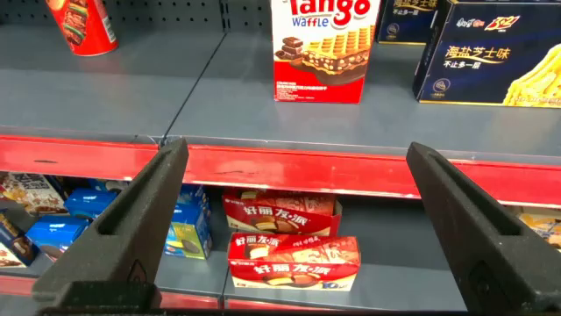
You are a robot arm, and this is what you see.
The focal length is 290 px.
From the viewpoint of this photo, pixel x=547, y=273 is 7 centimetres away.
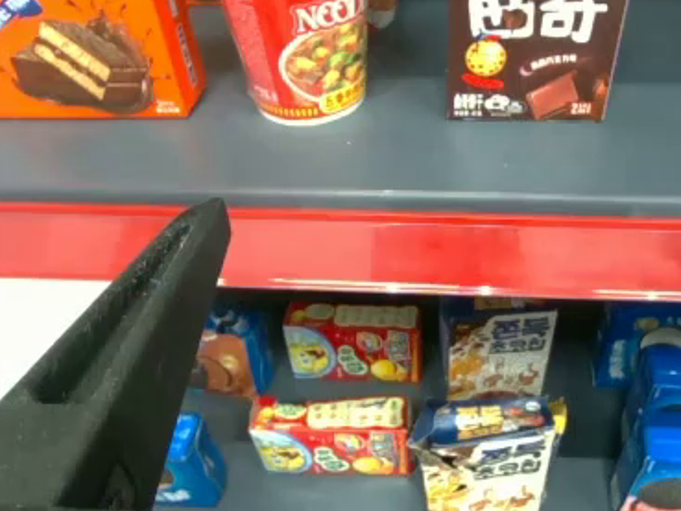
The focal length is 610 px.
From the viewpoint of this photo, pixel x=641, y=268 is 28 centimetres away.
